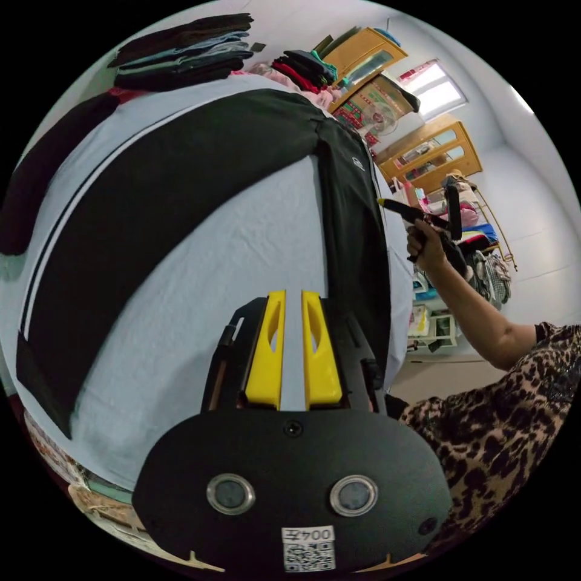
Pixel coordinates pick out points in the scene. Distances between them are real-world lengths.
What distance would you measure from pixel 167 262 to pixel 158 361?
124mm

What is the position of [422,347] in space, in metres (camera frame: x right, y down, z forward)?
(1.641, 0.642, 1.753)

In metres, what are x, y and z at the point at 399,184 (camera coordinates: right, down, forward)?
(1.837, -1.942, 2.255)

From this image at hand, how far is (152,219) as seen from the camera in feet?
0.563

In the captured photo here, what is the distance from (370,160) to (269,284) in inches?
29.55

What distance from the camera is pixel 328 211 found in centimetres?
34.2

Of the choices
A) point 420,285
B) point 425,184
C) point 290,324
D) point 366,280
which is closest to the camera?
point 290,324

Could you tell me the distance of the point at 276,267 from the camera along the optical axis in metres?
0.274

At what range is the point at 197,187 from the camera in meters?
0.209

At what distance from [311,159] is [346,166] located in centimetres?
14.4

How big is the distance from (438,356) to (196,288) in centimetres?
264.0

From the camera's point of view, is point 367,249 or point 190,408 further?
point 367,249

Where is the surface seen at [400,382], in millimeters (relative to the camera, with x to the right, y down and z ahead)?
(1532, 1228, 1976)

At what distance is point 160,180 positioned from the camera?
0.575 feet

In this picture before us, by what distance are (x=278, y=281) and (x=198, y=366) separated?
0.558ft

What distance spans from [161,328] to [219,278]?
0.333 ft

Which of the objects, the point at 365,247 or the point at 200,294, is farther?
the point at 365,247

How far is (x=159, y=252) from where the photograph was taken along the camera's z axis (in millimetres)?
178

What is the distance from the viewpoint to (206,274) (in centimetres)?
21.2

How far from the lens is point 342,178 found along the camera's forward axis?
1.303 feet

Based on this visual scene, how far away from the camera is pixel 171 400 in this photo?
0.160 metres

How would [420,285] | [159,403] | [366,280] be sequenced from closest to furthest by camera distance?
[159,403]
[366,280]
[420,285]

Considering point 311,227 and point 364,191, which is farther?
point 364,191
